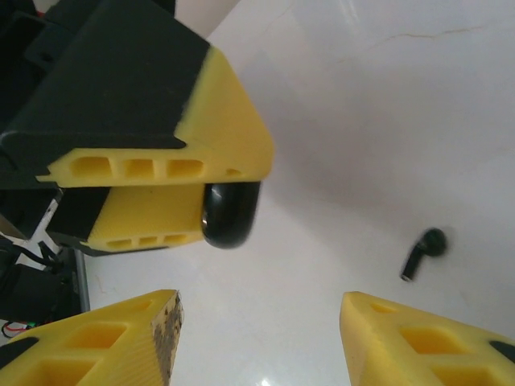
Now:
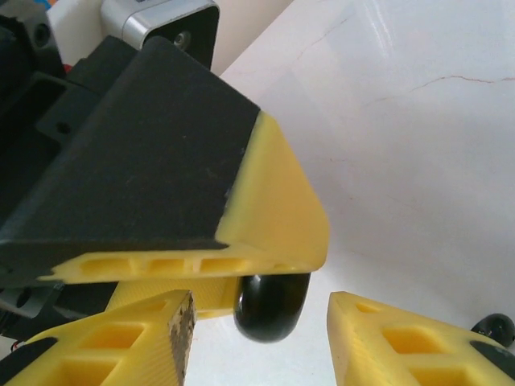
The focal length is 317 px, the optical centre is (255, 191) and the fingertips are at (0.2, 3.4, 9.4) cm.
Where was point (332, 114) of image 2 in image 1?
[296, 81]
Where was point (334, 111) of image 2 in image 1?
[298, 78]
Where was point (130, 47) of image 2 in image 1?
out of view
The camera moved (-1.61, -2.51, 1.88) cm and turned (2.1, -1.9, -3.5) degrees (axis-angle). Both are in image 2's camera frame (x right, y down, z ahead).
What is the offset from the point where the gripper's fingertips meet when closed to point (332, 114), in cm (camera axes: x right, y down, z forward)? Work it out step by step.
Match in image 1: (296, 81)
Lens distortion: small
Without the rotation = (296, 81) rotated by (-2.1, 1.9, 3.5) degrees = (312, 96)
Parallax in x = 312 − 332 = -20 px
Pixels from centre = 312 − 255 = 57 px
Depth = (focal length × move right − pixels from centre × move ahead) ÷ parallax = (317 × (-1.61) − 57 × 1.88) ÷ (-20) = (-510.37 − 107.16) ÷ (-20) = -617.53 ÷ (-20) = 30.9 cm
Right of the camera = (x − centre x) × depth ÷ focal length = (332 − 255) × 30.9 ÷ 317 = 7.5 cm
Down from the camera = (y − centre y) × depth ÷ focal length = (114 − 191) × 30.9 ÷ 317 = -7.5 cm
Offset = (right, down, depth) − fingertips = (7.5, -7.5, 30.9) − (0.2, 3.4, 9.4) = (7.3, -10.9, 21.5) cm
Between the fingers? no
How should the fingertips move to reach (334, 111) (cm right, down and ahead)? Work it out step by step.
Match in image 1: (298, 78)
Lens distortion: small
Without the rotation = (298, 78) rotated by (-2.1, 1.9, 3.5) degrees = (315, 93)
Parallax in x = 315 − 334 = -19 px
Pixels from centre = 315 − 255 = 60 px
Depth = (focal length × move right − pixels from centre × move ahead) ÷ parallax = (317 × (-1.61) − 60 × 1.88) ÷ (-19) = (-510.37 − 112.8) ÷ (-19) = -623.17 ÷ (-19) = 32.8 cm
Right of the camera ≈ 8.3 cm
Down from the camera ≈ -8.4 cm
Offset = (right, down, depth) − fingertips = (8.3, -8.4, 32.8) − (0.2, 3.4, 9.4) = (8.1, -11.8, 23.4) cm
Between the fingers? no
